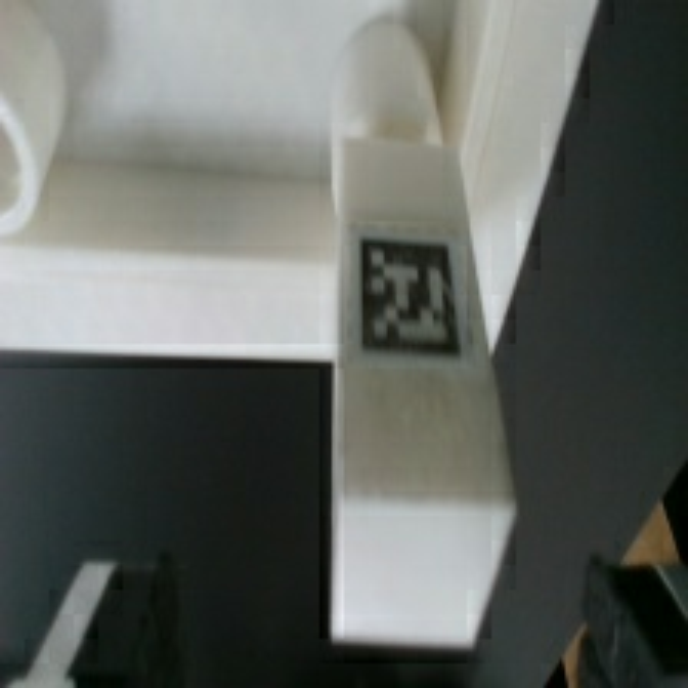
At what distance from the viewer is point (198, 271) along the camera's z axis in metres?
0.152

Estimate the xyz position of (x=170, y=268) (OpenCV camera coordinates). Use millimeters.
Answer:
(-55, -12, 151)

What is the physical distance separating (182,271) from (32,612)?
0.773ft

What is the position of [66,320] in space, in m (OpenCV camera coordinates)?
(-0.092, -0.003, 0.158)

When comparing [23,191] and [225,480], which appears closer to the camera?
[23,191]

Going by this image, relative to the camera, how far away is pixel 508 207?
0.146 meters

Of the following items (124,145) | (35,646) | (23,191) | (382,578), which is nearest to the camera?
(382,578)

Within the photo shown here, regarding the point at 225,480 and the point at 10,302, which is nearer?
the point at 10,302

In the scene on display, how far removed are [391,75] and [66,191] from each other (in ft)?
0.340

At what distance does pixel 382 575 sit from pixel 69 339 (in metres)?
0.123

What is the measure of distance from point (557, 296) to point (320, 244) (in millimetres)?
111

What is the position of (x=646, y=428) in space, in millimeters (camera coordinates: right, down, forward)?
(155, 26, 254)

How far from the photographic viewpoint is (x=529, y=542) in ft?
0.984

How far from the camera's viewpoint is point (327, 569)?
0.300 m

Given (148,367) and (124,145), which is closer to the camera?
(124,145)

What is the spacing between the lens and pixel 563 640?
36.8 centimetres

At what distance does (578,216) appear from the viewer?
189mm

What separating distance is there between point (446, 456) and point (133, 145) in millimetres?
123

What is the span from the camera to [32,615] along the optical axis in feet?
0.996

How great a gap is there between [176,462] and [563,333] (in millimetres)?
188

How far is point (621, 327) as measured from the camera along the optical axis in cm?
21.8

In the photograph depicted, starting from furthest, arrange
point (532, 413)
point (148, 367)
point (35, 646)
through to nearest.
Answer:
point (35, 646), point (532, 413), point (148, 367)

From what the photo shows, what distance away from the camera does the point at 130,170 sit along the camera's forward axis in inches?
6.33
